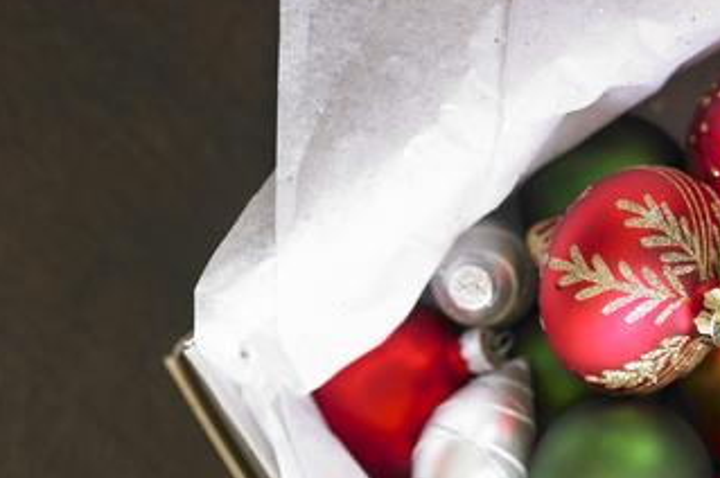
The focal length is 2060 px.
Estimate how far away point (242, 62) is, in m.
0.730
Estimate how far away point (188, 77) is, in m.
0.730
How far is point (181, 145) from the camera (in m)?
0.731
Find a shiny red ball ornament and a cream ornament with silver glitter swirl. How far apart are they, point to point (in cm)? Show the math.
Shiny red ball ornament: at (642, 280), depth ≈ 57.9 cm
Cream ornament with silver glitter swirl: at (472, 458), depth ≈ 61.3 cm
Difference across the image ≈ 6.9 cm
Depth difference = 61.3 - 57.9 = 3.4 cm
Total distance = √(difference across the image² + depth difference²) = √(6.9² + 3.4²) = 7.7 cm
